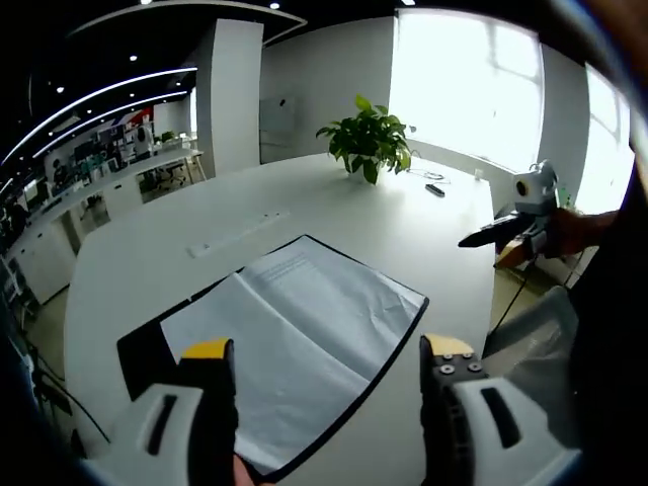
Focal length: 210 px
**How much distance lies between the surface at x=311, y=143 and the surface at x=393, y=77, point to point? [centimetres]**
151.4 cm.

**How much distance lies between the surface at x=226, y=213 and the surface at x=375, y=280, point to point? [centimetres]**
48.8 cm.

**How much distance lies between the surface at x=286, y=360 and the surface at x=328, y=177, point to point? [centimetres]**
82.2 cm.

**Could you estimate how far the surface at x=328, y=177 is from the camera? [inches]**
36.7 in.

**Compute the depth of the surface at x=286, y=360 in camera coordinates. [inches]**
9.7 in.

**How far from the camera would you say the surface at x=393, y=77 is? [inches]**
73.0 in.

